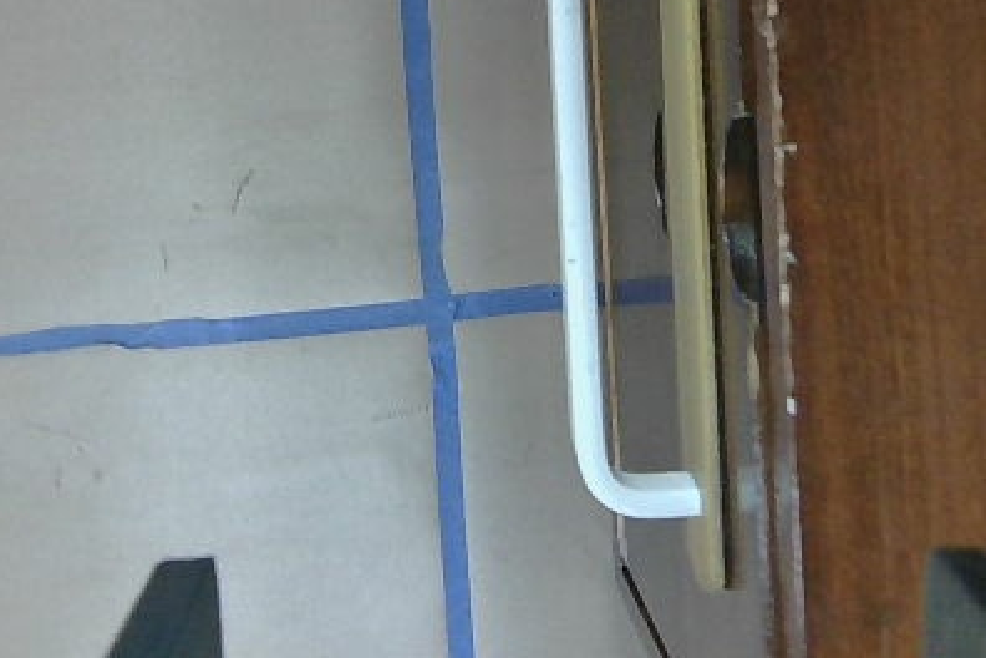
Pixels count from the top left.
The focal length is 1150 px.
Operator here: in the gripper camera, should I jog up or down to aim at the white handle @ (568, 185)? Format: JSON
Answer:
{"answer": "up"}
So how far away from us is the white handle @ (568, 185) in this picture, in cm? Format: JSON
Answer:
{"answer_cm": 30.0}
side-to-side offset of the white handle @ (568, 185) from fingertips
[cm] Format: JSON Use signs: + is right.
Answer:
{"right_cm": 1.1}
